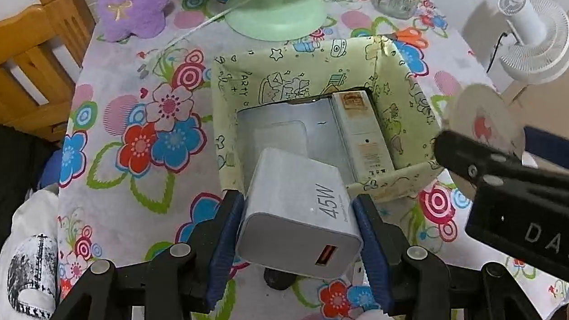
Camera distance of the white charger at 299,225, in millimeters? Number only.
92
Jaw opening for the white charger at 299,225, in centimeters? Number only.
4.3
